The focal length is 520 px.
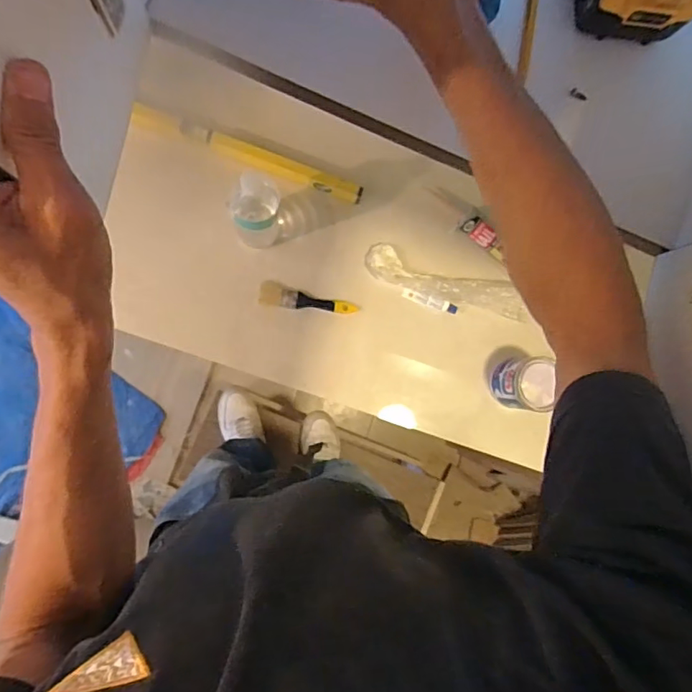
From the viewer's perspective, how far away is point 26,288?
25.5 centimetres

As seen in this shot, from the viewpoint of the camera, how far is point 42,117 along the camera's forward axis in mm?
245

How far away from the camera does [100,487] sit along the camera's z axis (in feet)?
1.103

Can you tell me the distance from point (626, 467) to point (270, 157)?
84.6cm

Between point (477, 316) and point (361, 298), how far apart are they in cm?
23.0

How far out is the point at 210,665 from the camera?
21.8 cm

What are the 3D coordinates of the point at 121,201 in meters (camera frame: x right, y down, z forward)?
(-0.382, -0.249, 0.932)

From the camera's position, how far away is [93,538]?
0.340 metres

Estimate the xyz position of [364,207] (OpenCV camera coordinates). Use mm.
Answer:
(38, -265, 1001)

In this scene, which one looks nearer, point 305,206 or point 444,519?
point 305,206

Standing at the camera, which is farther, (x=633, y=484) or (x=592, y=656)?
(x=633, y=484)

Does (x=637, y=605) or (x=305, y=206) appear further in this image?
(x=305, y=206)

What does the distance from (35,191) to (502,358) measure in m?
0.894

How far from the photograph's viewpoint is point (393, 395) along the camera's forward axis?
104.9 cm

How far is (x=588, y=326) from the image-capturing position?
0.320m

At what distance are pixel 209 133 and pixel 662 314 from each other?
2.608ft

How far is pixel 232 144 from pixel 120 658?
0.861m

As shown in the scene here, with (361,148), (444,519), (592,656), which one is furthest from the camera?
(444,519)

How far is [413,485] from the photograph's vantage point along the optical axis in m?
1.516

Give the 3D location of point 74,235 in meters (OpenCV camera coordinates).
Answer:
(-0.124, -0.051, 0.250)

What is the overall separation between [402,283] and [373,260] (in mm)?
71

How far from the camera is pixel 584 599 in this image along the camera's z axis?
21.5 centimetres

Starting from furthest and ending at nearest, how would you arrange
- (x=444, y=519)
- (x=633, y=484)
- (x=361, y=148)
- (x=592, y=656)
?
(x=444, y=519) > (x=361, y=148) > (x=633, y=484) > (x=592, y=656)
